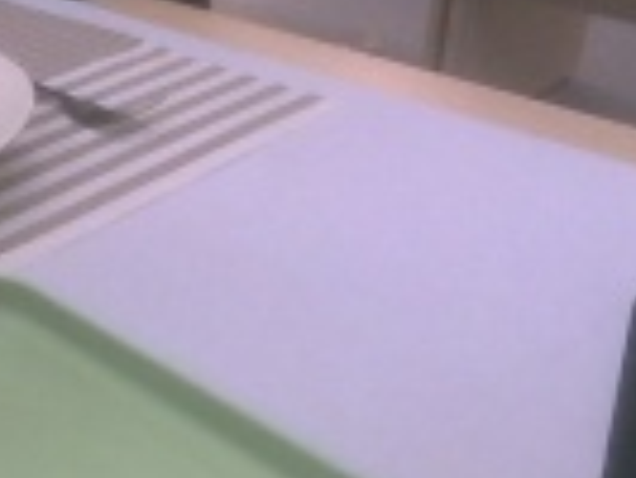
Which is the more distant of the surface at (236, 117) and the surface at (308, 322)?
the surface at (236, 117)
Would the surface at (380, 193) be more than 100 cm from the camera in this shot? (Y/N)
N
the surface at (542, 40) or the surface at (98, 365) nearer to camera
the surface at (98, 365)
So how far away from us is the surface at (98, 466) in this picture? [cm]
~32.4 cm
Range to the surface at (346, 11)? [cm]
~194.6 cm
